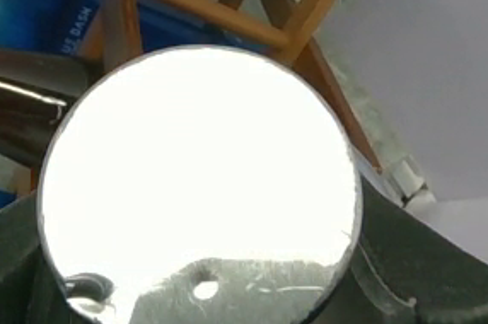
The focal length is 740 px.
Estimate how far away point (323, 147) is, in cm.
8.0
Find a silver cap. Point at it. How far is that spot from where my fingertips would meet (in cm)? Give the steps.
Where the fingertips would meet: pixel (220, 147), depth ≈ 14.9 cm
Silver cap: pixel (197, 178), depth ≈ 7.8 cm
Ahead = object depth − fingertip depth = 7.8 − 14.9 = -7.1 cm
Right of the fingertips ≈ 0.0 cm
Down from the fingertips ≈ -0.6 cm
Distance = √(ahead² + right² + down²) = √((-7.1)² + 0.0² + (-0.6)²) = 7.1 cm
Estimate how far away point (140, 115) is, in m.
0.081
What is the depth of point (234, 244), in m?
0.075
